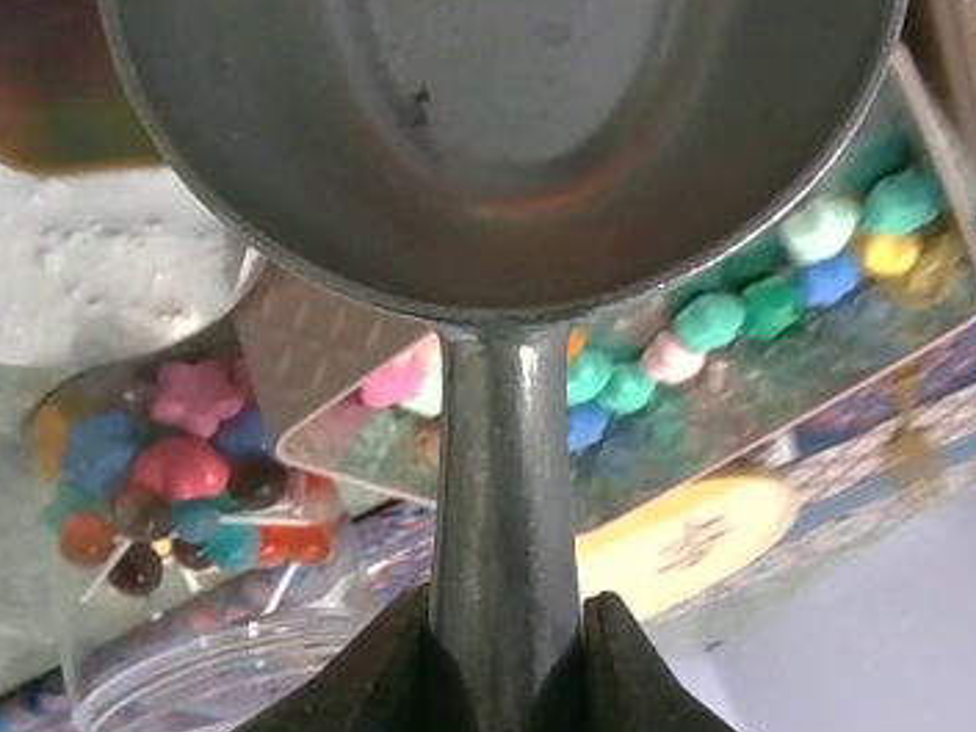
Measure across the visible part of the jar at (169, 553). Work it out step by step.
True size: about 8.2 cm
Edges: (54, 595), (338, 493)
Apparent size = sqrt((338 - 54)^2 + (595 - 493)^2) = 302 px
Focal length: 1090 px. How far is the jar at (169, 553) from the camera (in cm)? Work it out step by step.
Distance = focal length * true size / apparent size = 1090 * 8.2 / 302 = 29.6 cm
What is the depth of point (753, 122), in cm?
11.6
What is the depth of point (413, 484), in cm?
33.4
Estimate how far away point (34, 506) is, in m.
0.349
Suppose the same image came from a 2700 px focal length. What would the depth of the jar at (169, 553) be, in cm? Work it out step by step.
Distance = focal length * true size / apparent size = 2700 * 8.2 / 302 = 73.3 cm
